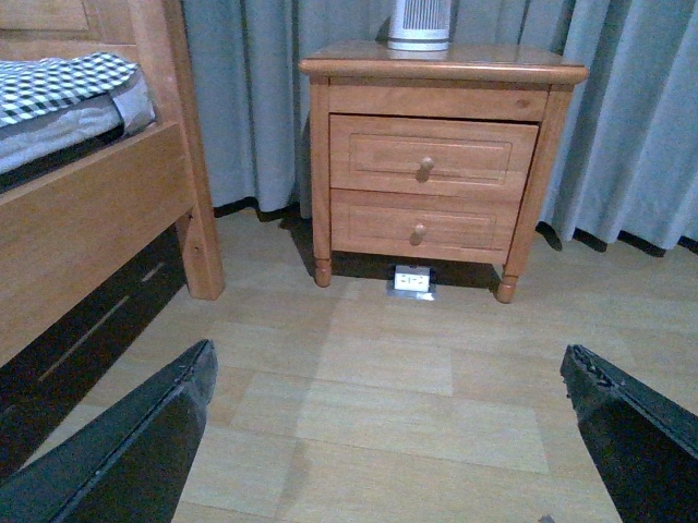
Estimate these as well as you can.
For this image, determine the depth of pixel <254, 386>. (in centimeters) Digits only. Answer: 77.0
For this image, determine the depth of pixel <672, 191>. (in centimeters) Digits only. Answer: 102.3
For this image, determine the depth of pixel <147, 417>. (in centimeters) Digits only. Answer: 7.3
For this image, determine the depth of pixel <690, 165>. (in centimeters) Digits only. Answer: 96.4
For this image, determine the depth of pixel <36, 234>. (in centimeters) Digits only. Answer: 47.9
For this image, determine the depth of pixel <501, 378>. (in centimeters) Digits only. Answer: 78.8
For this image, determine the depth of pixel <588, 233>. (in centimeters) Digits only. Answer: 128.4
